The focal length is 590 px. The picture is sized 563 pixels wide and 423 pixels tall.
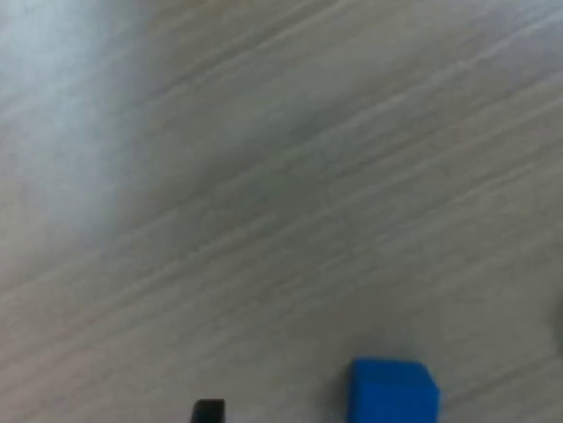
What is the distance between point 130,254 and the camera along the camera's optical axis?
210mm

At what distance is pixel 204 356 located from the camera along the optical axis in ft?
0.698

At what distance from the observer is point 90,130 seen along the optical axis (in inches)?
8.16

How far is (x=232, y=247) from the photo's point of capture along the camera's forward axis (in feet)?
0.688

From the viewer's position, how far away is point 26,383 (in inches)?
8.44

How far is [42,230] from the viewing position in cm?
21.0

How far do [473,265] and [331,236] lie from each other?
0.165 feet

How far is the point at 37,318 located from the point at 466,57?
0.175m

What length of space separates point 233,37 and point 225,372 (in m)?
0.118

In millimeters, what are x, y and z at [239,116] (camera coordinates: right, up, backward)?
(-15, 33, -206)

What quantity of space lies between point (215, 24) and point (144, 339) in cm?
11.3

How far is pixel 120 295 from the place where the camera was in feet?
0.694

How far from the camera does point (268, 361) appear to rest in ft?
0.698

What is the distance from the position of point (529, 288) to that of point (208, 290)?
0.366 ft

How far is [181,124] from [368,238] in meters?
0.076

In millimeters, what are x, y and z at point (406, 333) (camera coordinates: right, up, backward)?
(44, -43, -211)

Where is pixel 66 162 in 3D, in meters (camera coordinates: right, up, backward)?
(-0.075, 0.017, -0.208)

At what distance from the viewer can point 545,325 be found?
0.211 metres
